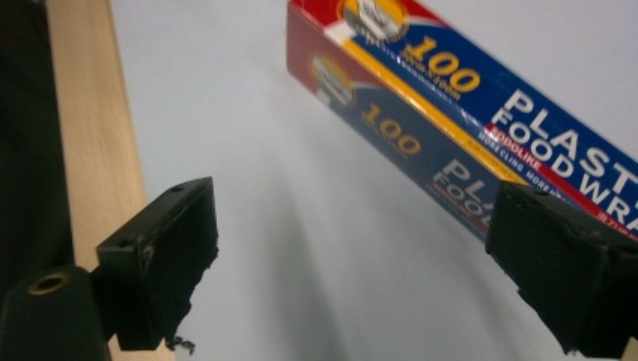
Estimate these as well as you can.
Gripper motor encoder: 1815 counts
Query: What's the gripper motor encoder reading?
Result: 1815 counts
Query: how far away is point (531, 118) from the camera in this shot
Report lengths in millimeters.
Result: 145 mm
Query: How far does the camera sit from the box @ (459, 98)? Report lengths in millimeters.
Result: 147 mm
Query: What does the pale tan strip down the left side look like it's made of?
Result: It looks like light-coloured wood.
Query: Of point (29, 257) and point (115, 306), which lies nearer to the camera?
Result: point (115, 306)
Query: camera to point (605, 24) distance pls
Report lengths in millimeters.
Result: 243 mm
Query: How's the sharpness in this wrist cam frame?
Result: It's a bit soft and grainy, though the large print is still readable.
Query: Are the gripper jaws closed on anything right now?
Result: No, the jaws are apart with nothing held between them.
